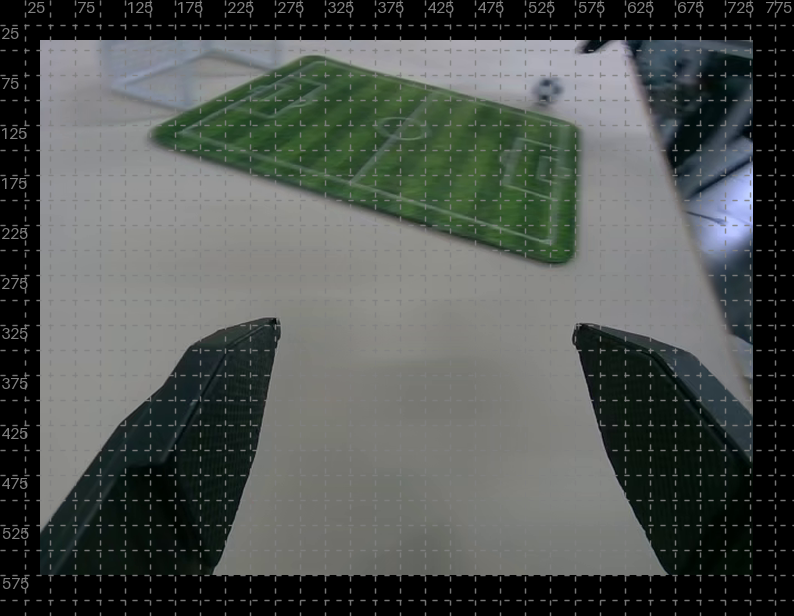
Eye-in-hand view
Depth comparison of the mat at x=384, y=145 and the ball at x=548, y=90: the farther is the ball.
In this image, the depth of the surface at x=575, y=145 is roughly 13 inches.
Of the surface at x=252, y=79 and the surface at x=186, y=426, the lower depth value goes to the surface at x=186, y=426.
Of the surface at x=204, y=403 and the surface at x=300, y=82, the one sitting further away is the surface at x=300, y=82.
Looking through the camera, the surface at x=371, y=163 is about 10 inches away.
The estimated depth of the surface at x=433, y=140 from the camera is 12 inches.
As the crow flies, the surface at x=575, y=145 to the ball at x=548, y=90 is 4 inches.
